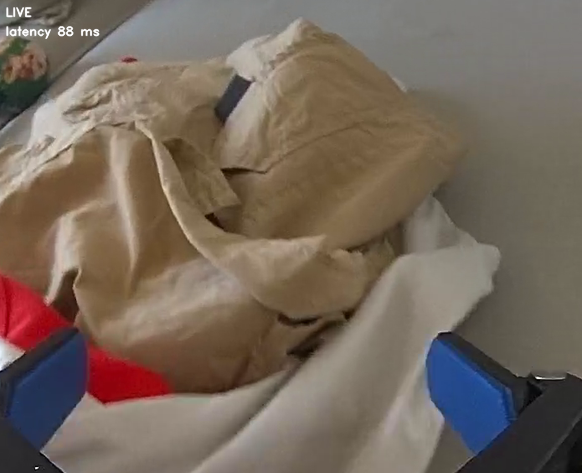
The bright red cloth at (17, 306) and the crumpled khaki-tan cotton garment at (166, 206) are 7.5 centimeters apart.
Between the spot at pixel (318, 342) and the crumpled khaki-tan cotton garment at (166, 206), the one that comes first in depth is the spot at pixel (318, 342).
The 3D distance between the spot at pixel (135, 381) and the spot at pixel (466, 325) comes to 19.7 centimeters.
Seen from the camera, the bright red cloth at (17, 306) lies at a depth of 21.7 centimeters.
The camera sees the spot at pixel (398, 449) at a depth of 20.6 centimeters.
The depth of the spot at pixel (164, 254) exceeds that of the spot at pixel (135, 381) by 5.0 centimeters.
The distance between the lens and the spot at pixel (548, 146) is 40.3 centimeters.
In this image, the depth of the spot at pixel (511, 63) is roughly 46.4 centimeters.
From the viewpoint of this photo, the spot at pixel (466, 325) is 33.1 centimeters away.
